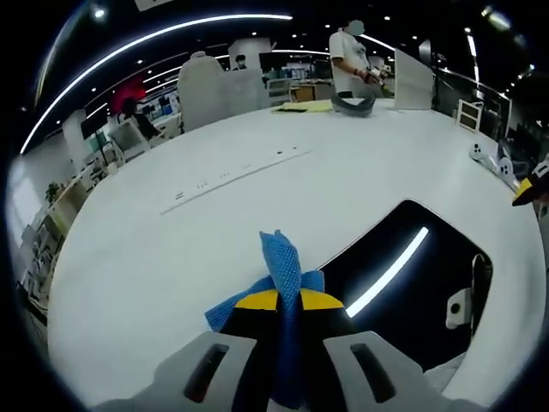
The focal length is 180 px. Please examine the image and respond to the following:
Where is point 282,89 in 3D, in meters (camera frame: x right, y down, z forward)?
(-0.031, -1.967, 2.495)

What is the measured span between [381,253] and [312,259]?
0.064 meters

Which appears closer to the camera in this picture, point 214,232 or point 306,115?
point 214,232

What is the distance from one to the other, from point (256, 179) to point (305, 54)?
20.392ft

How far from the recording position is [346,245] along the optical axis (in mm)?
163

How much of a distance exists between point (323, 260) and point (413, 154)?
0.322 m

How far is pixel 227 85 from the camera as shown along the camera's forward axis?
0.728m

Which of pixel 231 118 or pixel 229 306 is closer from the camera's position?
pixel 229 306

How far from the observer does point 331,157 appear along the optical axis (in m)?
0.303

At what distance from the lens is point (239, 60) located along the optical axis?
3.024m

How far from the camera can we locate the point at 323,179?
9.91 inches

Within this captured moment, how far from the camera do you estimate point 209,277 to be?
15.1 cm

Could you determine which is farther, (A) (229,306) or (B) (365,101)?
(B) (365,101)

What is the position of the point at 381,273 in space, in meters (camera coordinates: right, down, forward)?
(0.081, 0.053, 0.130)

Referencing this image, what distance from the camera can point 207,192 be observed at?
0.263 metres

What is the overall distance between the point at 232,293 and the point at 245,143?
35.8cm

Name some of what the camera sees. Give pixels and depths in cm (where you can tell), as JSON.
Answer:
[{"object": "white board", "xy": [412, 79], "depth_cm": 65.2}, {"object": "cloth", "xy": [283, 262], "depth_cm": 11.6}, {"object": "mirror", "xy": [412, 275]}, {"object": "person", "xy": [350, 56]}]

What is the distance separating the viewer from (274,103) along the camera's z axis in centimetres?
256.8
